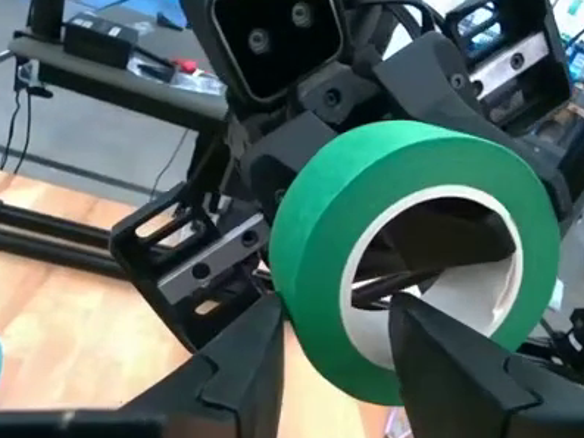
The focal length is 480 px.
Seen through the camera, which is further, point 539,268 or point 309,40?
point 309,40

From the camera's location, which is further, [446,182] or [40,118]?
[40,118]

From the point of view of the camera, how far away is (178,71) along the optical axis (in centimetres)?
102.1

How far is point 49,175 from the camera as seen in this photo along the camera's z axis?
2348 mm

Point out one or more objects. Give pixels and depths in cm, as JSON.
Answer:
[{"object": "green tape roll", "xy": [414, 250], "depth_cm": 11.9}]

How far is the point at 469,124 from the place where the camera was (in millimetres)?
128

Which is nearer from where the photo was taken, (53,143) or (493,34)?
(493,34)

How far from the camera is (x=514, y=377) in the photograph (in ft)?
0.218

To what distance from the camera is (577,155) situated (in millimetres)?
623

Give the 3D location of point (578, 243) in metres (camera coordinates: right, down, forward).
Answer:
(2.344, 0.198, 3.869)

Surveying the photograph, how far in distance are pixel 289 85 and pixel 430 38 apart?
2.13 inches

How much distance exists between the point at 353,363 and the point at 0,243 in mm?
607

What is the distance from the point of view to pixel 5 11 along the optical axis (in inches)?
170.15

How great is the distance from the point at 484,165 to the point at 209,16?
0.356 feet

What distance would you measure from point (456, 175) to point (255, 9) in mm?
106

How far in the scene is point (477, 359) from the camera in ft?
0.238

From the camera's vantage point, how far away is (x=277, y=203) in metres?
0.153

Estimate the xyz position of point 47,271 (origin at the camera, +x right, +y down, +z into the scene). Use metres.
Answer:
(-0.302, 0.065, 0.584)
